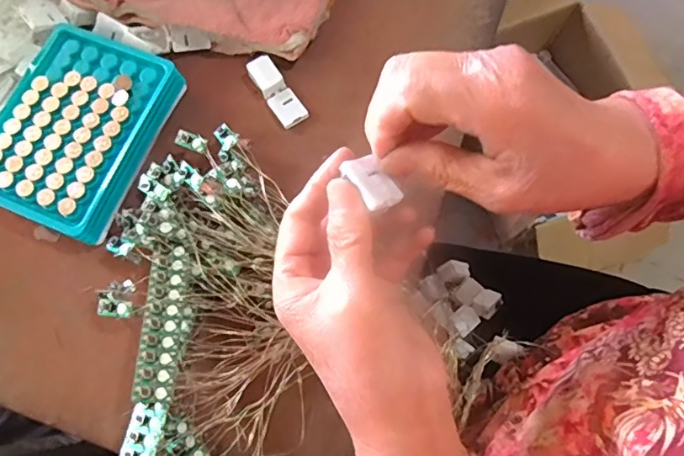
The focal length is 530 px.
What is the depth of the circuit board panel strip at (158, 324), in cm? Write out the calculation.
Opposite edges: (179, 246), (156, 400)
Actual size ~ 9.0 cm
Size in pixels = sqrt((179 - 156)**2 + (400 - 246)**2) = 156 px
Depth = focal length * actual size / size in pixels = 530 * 9.0 / 156 = 30.6 cm
